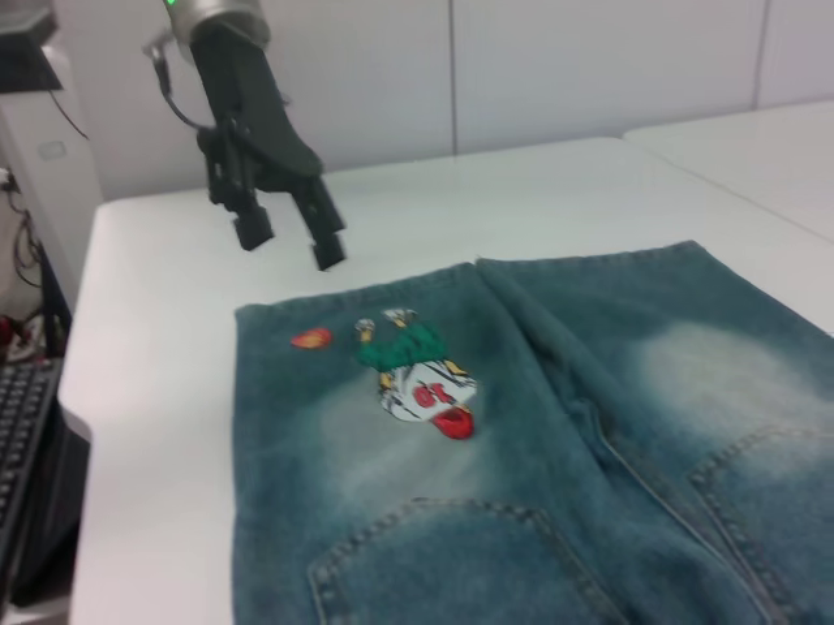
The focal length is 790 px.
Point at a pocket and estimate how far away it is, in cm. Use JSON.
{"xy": [441, 560], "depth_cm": 35.8}
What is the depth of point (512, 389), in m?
0.467
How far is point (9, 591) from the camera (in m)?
0.638
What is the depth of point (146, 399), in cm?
49.5
